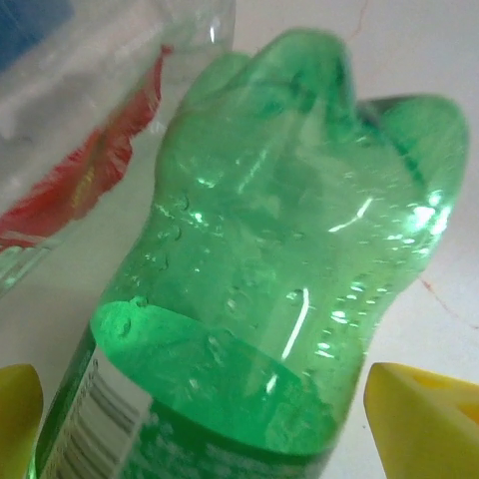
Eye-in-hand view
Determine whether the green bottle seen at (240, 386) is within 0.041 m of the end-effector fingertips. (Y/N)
Y
